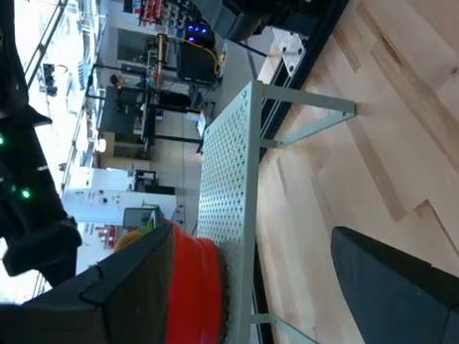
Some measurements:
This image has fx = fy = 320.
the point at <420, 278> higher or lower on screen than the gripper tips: Lower.
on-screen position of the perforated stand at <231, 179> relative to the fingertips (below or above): Above.
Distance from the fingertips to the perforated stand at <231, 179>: 0.259 m.
